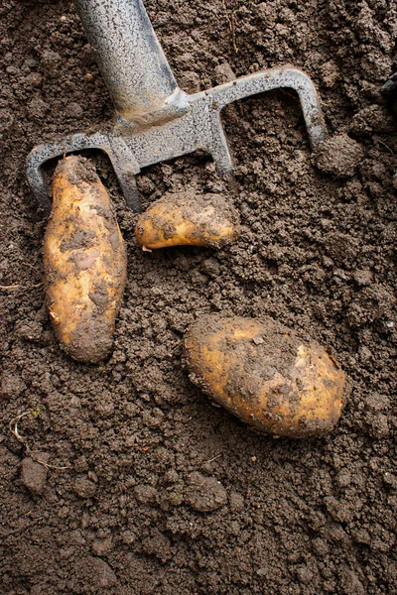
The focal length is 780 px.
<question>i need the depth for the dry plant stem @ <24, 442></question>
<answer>494 millimetres.</answer>
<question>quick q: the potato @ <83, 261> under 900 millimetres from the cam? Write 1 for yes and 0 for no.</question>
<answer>1</answer>
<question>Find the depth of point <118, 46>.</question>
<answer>473 millimetres.</answer>
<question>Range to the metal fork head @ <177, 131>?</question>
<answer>497 millimetres.</answer>
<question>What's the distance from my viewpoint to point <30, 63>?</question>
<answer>516 millimetres.</answer>
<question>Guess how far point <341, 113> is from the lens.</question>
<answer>495 millimetres.</answer>
